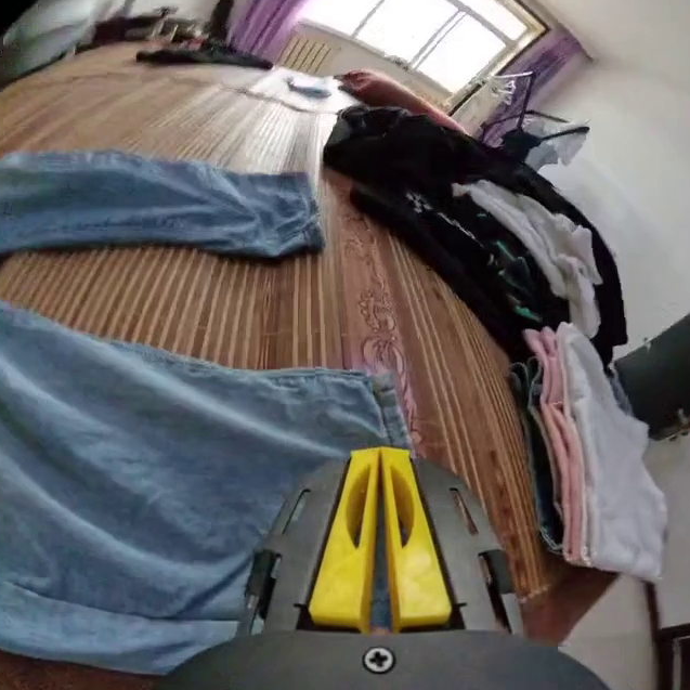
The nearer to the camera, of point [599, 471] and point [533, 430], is point [599, 471].
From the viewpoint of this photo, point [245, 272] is 31 centimetres away.
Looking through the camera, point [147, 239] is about 28 centimetres away.
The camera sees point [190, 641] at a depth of 10 centimetres.
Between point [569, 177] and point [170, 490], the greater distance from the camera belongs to point [569, 177].
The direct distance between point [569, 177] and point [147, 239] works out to 360 centimetres.
